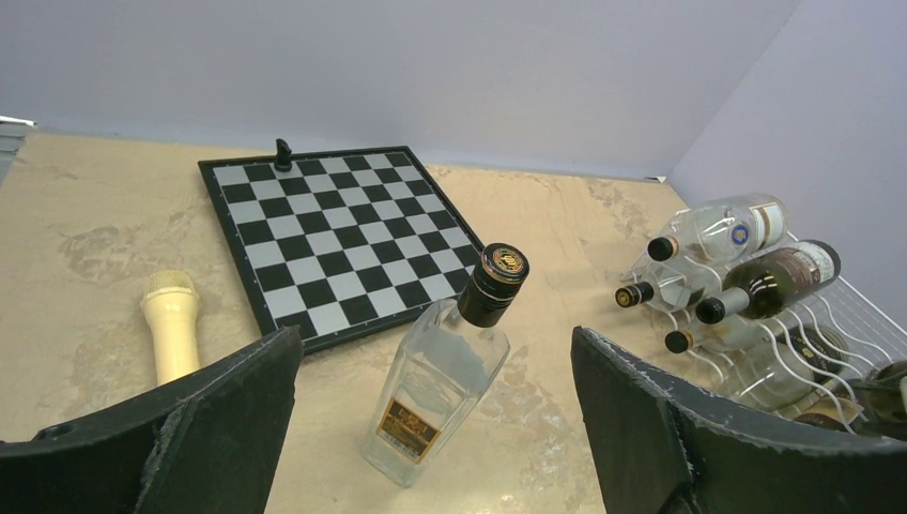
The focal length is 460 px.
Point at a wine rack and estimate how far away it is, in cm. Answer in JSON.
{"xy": [839, 310], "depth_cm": 74.7}
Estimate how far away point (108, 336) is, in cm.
43.2
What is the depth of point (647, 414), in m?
0.094
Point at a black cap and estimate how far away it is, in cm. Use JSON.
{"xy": [634, 293], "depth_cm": 62.4}
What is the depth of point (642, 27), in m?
0.744
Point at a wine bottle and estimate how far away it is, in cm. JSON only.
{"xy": [766, 284], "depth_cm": 55.2}
